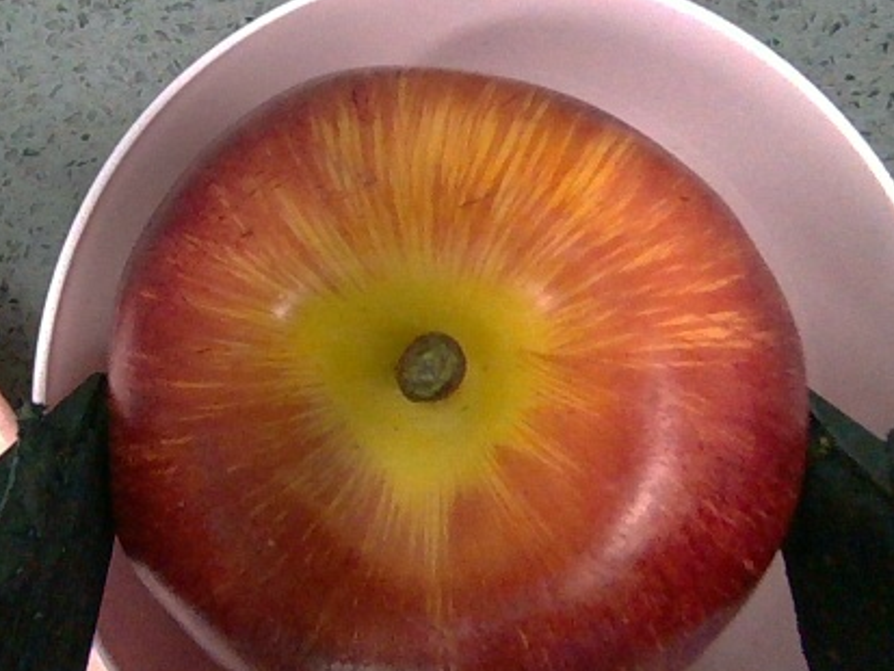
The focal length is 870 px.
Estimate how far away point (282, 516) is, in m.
0.079
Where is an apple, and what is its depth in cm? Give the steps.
Position in the image: (455, 369)
Opposite edges: (120, 304), (790, 511)
Apparent size = sqrt((790 - 120)^2 + (511 - 304)^2) = 701 px
Actual size: about 6.8 cm
Distance = focal length * actual size / apparent size = 870 * 6.8 / 701 = 8.4 cm
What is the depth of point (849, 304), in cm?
12.0
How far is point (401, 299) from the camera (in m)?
0.082
